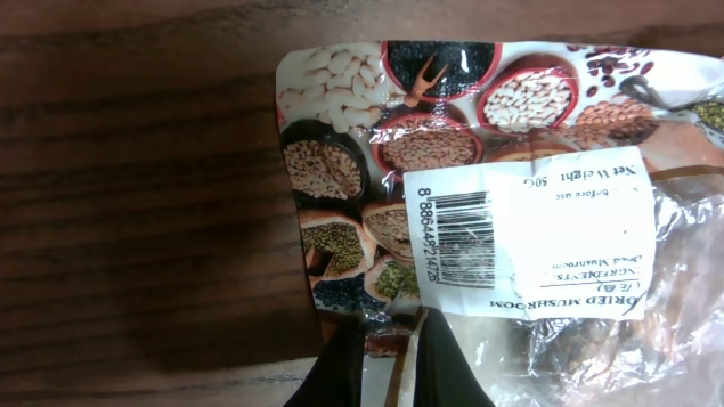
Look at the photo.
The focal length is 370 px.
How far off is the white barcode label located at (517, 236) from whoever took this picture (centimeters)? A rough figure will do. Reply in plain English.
By my estimate, the white barcode label located at (517, 236) is 9 cm from the camera.
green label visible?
No.
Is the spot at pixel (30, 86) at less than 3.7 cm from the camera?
No.
